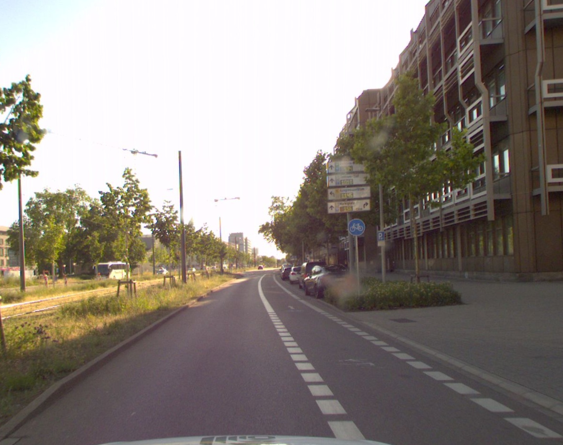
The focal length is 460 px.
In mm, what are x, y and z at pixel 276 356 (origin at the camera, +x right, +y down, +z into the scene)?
(-113, 2185, 7474)

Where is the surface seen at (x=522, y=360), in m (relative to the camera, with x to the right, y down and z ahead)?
(3.48, 2.02, 7.04)

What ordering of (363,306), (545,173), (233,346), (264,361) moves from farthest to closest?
(545,173) > (363,306) > (233,346) > (264,361)

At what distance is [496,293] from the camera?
63.8ft

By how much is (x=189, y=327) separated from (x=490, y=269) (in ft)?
71.8

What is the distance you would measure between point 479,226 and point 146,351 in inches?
1151

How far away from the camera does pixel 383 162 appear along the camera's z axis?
1928 cm

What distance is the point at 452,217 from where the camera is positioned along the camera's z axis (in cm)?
3401

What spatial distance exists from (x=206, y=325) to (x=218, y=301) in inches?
355

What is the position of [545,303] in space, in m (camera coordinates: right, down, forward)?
(8.01, 2.53, 15.03)

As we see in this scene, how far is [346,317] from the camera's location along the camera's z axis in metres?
13.7

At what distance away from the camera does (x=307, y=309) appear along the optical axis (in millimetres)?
16460

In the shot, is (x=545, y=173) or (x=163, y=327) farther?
(x=545, y=173)

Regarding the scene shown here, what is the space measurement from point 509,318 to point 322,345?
605 cm

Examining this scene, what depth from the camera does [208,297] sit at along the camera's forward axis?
2360cm

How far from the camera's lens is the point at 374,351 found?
315 inches

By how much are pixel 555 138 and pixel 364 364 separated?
22416 mm

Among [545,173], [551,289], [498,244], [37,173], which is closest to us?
[37,173]

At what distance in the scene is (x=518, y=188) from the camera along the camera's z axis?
82.0ft

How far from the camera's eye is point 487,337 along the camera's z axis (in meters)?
9.33

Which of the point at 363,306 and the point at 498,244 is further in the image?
the point at 498,244

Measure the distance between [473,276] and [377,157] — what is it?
1571cm

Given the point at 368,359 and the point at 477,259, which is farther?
the point at 477,259
